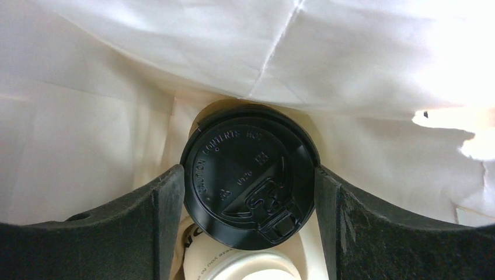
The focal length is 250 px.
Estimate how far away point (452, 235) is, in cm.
4.6
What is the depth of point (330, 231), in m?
0.114
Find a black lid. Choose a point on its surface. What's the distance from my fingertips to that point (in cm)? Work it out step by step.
Where the fingertips would meet: pixel (249, 170), depth: about 15.0 cm
Black lid: pixel (250, 160), depth: about 14.7 cm
Ahead = object depth - fingertip depth = 14.7 - 15.0 = -0.3 cm
Right of the fingertips: about 0.0 cm
Down from the fingertips: about -0.6 cm
Straight-line distance = sqrt(ahead^2 + right^2 + down^2) = sqrt((-0.3)^2 + 0.0^2 + (-0.6)^2) = 0.7 cm
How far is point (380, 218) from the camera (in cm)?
7.2
